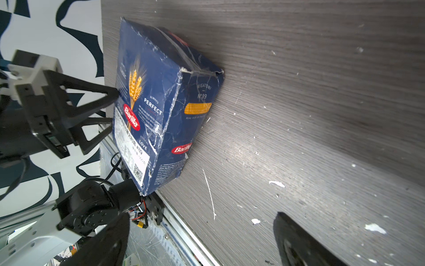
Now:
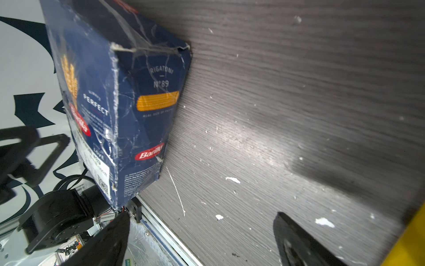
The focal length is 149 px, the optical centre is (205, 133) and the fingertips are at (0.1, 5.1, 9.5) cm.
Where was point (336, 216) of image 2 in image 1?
[388, 222]
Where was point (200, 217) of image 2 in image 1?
[233, 221]
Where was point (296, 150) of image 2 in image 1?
[348, 158]
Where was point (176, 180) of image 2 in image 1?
[211, 182]
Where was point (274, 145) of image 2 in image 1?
[326, 152]
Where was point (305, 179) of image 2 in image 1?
[356, 185]
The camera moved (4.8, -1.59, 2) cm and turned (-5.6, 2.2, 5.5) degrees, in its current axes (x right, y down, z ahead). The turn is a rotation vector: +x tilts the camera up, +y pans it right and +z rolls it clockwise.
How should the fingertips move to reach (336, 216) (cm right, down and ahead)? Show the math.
In image 1: (388, 222)
Lens distortion: small
With the camera's turn undone = (388, 222) rotated by (5.6, -2.2, -5.5) degrees = (373, 184)
Disparity in x = 373 - 336 = 37 px
Pixels from centre = 373 - 205 = 168 px
Depth = (focal length * move right - pixels from centre * move ahead) / disparity = (149 * 4.8 - 168 * 2) / 37 = (715.2 - 336) / 37 = 379.2 / 37 = 10.2 cm
Right of the camera: about 9.0 cm
Down from the camera: about 5.2 cm
Offset = (right, down, depth) - fingertips = (9.0, 5.2, 10.2) - (0.1, 5.1, 9.5) = (8.9, 0.1, 0.7) cm
Would the fingertips close on that exact spot? no
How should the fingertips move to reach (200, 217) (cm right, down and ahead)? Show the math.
In image 1: (233, 221)
Lens distortion: small
With the camera's turn undone = (233, 221) rotated by (5.6, -2.2, -5.5) degrees = (233, 199)
Disparity in x = 233 - 200 = 33 px
Pixels from centre = 233 - 205 = 28 px
Depth = (focal length * move right - pixels from centre * move ahead) / disparity = (149 * 4.8 - 28 * 2) / 33 = (715.2 - 56) / 33 = 659.2 / 33 = 20.0 cm
Right of the camera: about -0.7 cm
Down from the camera: about 10.5 cm
Offset = (right, down, depth) - fingertips = (-0.7, 10.5, 20.0) - (0.1, 5.1, 9.5) = (-0.8, 5.4, 10.5) cm
Would the fingertips close on that exact spot? no
